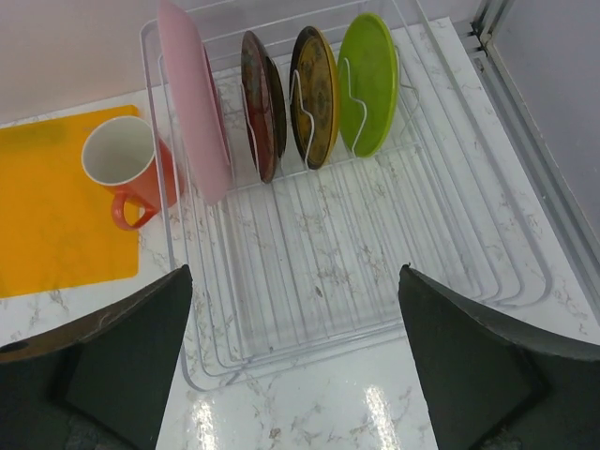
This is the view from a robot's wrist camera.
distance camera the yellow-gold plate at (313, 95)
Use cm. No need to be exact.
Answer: 39 cm, roughly.
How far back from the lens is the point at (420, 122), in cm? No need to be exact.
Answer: I'd estimate 48 cm.
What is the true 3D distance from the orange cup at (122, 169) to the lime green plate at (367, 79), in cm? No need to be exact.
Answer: It comes to 29 cm.
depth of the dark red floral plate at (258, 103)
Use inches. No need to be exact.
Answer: Roughly 14 in.
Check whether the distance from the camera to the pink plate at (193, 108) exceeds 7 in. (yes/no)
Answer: Yes
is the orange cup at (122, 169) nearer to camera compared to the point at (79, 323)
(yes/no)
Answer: No
